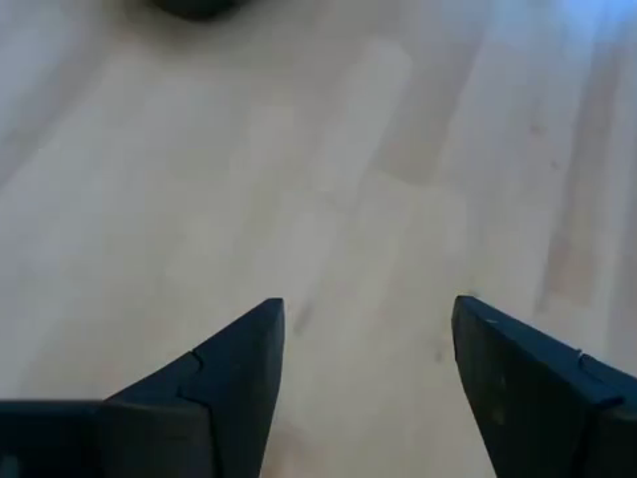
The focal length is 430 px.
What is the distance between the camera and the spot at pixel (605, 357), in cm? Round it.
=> Somewhere near 27 centimetres.
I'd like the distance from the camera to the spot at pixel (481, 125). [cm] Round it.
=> Depth: 34 centimetres.
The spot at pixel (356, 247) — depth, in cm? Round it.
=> About 29 centimetres from the camera.
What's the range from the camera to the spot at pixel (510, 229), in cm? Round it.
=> The camera is 30 centimetres from the spot at pixel (510, 229).
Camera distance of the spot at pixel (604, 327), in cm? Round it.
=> Close to 28 centimetres.
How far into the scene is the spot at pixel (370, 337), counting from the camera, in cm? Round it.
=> Somewhere near 27 centimetres.
